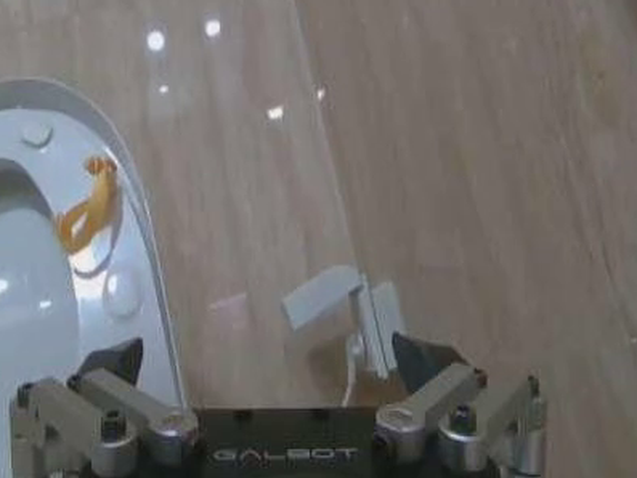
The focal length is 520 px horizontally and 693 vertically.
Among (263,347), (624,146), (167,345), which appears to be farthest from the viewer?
(263,347)

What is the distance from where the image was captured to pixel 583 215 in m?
0.372

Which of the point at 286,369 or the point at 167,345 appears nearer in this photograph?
the point at 167,345

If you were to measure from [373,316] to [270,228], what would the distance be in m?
0.175

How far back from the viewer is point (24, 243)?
1.894 ft

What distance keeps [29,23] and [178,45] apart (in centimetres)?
24.3

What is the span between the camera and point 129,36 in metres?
0.812

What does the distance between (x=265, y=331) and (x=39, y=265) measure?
12.08 inches

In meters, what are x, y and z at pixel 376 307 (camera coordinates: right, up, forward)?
(0.078, -0.070, 0.753)

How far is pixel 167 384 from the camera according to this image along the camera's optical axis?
0.464 meters

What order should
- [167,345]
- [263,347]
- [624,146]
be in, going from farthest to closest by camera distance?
[263,347]
[167,345]
[624,146]

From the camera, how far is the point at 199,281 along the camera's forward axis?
0.737m

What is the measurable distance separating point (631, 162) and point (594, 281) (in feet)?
0.239

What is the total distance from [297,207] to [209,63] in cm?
23.2

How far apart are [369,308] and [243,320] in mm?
178

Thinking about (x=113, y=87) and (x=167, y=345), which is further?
(x=113, y=87)

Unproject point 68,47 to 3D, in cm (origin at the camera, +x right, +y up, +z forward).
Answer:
(-40.2, 23.1, 78.4)

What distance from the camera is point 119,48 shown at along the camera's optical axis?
803 mm

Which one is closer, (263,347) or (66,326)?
(66,326)

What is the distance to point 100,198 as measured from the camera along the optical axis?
525mm

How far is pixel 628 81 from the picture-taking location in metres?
0.316

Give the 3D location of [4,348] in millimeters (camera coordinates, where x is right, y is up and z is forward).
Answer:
(-346, -92, 540)

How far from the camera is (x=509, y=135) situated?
1.399ft
